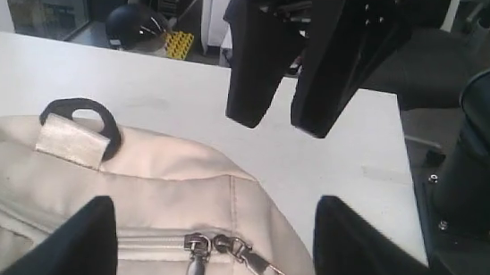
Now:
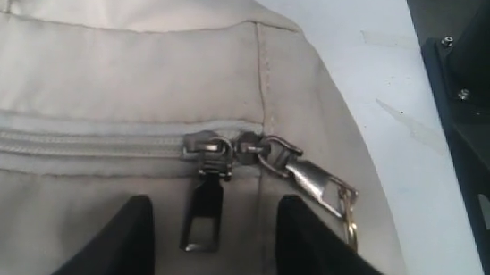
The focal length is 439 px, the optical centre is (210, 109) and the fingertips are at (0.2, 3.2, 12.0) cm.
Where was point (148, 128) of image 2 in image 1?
[167, 232]
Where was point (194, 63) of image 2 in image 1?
[192, 195]
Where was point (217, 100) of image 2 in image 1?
[202, 216]
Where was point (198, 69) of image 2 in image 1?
[194, 198]
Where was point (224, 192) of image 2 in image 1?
[205, 269]
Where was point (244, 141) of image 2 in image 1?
[218, 239]
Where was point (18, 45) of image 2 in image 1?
[102, 187]
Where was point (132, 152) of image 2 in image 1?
[157, 245]
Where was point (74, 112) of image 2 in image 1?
[128, 223]
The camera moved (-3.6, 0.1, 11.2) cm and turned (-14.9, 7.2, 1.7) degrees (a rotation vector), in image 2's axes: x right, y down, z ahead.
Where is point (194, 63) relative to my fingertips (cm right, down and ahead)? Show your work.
Match in image 1: (192, 195)
Lens distortion: small
With the camera's turn undone = (192, 195) rotated by (14.9, -7.2, -1.7) degrees = (138, 81)
Shift in x = 138 − 194 = -56 px
Pixels from centre = 138 − 210 = -72 px
Depth = (focal length × move right − pixels from centre × move ahead) ÷ shift = (439 × (-3.6) − (-72) × 11.2) ÷ (-56) = (-1580.4 − (-806.4)) ÷ (-56) = -774 ÷ (-56) = 13.8 cm
Right of the camera = (x − centre x) × depth ÷ focal length = (194 − 210) × 13.8 ÷ 439 = -0.5 cm
Down from the camera = (y − centre y) × depth ÷ focal length = (63 − 109) × 13.8 ÷ 439 = -1.4 cm
From the fingertips = (right, down, depth) − fingertips = (-0.5, -1.4, 13.8) − (0.2, 3.2, 12.0) = (-0.7, -4.6, 1.8) cm
Between the fingers? no
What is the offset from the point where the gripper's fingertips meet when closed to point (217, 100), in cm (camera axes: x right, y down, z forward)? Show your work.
Match in image 1: (202, 216)
Lens distortion: small
With the camera's turn undone = (202, 216) rotated by (14.9, -7.2, -1.7) degrees = (149, 101)
Shift in x = 149 − 217 = -68 px
Pixels from centre = 149 − 210 = -61 px
Depth = (focal length × move right − pixels from centre × move ahead) ÷ shift = (439 × (-3.6) − (-61) × 11.2) ÷ (-68) = (-1580.4 − (-683.2)) ÷ (-68) = -897.2 ÷ (-68) = 13.2 cm
Right of the camera = (x − centre x) × depth ÷ focal length = (217 − 210) × 13.2 ÷ 439 = 0.2 cm
Down from the camera = (y − centre y) × depth ÷ focal length = (100 − 109) × 13.2 ÷ 439 = -0.3 cm
From the fingertips = (right, down, depth) − fingertips = (0.2, -0.3, 13.2) − (0.2, 3.2, 12.0) = (0.0, -3.5, 1.2) cm
Between the fingers? no
